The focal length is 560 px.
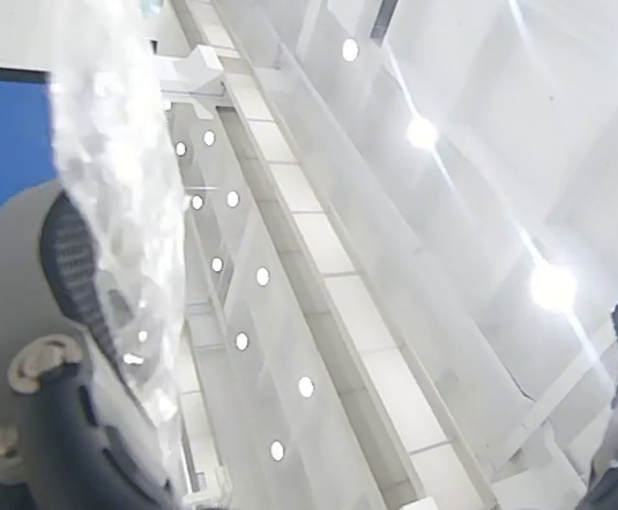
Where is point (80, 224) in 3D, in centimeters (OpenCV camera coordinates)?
(-4.2, -0.6, 10.5)

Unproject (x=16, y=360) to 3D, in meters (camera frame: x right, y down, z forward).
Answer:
(-0.042, 0.015, 0.085)

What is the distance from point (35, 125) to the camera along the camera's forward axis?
2.337 meters

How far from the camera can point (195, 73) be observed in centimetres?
804.3

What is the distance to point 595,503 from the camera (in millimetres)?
71

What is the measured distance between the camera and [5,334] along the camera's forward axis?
0.290 feet

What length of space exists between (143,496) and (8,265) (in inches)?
1.70

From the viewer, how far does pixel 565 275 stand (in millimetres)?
4847

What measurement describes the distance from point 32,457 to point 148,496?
0.63 inches

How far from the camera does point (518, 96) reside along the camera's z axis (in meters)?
4.954

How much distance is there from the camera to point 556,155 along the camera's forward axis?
472.4 cm

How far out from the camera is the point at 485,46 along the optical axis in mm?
5141

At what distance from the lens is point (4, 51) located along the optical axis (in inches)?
82.92

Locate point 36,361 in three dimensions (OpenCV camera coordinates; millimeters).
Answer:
(-39, 15, 84)
